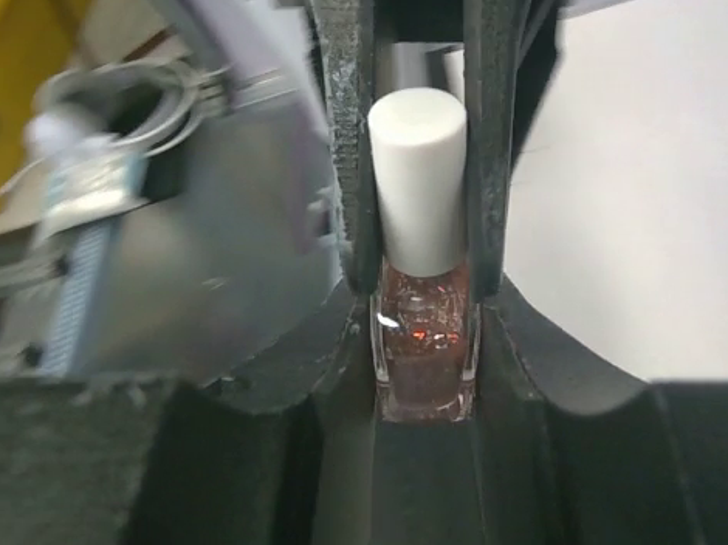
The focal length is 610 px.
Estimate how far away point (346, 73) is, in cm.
10.0
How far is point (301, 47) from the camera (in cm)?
49.1
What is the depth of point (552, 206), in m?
0.632
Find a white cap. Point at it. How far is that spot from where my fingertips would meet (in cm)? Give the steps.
Where the fingertips would meet: at (429, 270), depth ≈ 14.9 cm
White cap: at (417, 123), depth ≈ 9.4 cm
Ahead = object depth - fingertip depth = 9.4 - 14.9 = -5.5 cm
Right of the fingertips ≈ -0.1 cm
Down from the fingertips ≈ -2.9 cm
Straight-line distance = √(ahead² + right² + down²) = √((-5.5)² + (-0.1)² + (-2.9)²) = 6.2 cm
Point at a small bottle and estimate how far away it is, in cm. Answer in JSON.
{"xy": [423, 324], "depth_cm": 10.7}
